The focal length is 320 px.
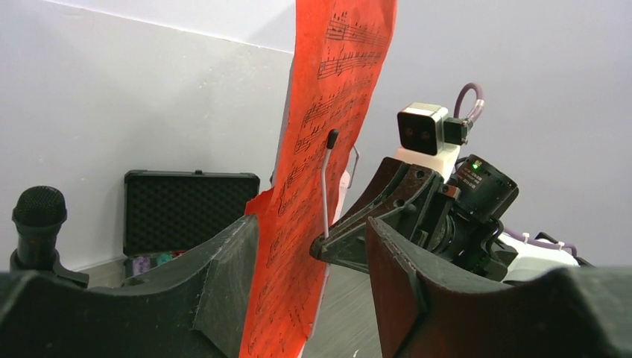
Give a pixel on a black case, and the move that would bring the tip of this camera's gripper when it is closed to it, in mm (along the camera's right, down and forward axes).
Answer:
(191, 209), offset (-326, 59, 698)

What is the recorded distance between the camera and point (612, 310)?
0.03 metres

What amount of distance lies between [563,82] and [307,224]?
79.1 centimetres

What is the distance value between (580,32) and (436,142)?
675mm

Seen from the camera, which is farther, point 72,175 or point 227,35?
point 227,35

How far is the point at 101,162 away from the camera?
71.3 cm

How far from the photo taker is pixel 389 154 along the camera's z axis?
1012 mm

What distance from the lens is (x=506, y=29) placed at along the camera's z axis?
2.559 ft

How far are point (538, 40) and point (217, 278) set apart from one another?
920 millimetres

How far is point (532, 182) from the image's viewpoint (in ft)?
2.55

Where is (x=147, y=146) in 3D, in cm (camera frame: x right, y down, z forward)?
(-40.6, -8.0, 77.0)

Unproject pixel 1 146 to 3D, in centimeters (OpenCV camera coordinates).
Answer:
(-57.2, -6.0, 58.1)

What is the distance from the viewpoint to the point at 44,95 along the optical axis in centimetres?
59.0

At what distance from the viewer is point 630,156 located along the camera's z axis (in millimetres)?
660

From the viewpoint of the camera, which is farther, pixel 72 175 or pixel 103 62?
pixel 72 175

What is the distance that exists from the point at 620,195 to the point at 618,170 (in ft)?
0.17

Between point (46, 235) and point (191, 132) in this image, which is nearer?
point (46, 235)

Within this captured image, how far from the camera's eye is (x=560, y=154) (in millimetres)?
734
